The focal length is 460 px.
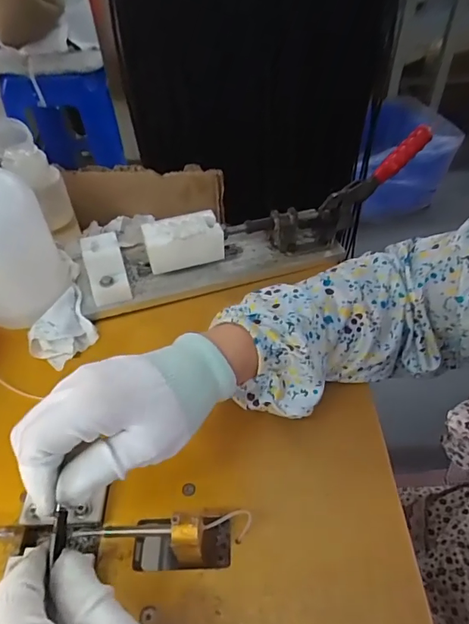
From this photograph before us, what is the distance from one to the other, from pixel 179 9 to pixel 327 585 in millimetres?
799

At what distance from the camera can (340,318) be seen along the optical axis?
0.33 meters

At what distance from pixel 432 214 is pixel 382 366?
1585mm

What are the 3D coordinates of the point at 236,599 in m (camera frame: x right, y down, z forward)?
(0.001, 0.167, 0.266)

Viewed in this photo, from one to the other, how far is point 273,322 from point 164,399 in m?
0.09

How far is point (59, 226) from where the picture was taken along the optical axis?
47.6cm

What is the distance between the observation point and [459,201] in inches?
69.64

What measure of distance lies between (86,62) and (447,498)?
1396 millimetres

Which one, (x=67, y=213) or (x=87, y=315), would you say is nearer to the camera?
(x=87, y=315)

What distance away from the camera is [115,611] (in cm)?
20.7

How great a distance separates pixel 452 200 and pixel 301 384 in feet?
5.55

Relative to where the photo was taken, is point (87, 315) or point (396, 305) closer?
point (396, 305)

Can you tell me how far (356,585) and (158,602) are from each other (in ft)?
0.38

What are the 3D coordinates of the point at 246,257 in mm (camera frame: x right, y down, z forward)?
(12, -54, 455)

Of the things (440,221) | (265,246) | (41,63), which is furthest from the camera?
(440,221)

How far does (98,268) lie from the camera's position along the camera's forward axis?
406 mm

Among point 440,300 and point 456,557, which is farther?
point 456,557

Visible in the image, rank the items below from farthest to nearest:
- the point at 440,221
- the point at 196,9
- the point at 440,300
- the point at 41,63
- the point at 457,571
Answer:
the point at 440,221 → the point at 41,63 → the point at 196,9 → the point at 457,571 → the point at 440,300

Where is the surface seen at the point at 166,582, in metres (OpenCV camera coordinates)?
(-0.041, 0.161, 0.273)

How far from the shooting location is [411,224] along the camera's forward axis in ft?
5.67

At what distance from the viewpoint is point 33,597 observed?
0.20 m

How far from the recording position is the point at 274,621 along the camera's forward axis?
0.846 feet

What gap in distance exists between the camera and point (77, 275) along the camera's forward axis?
1.450ft
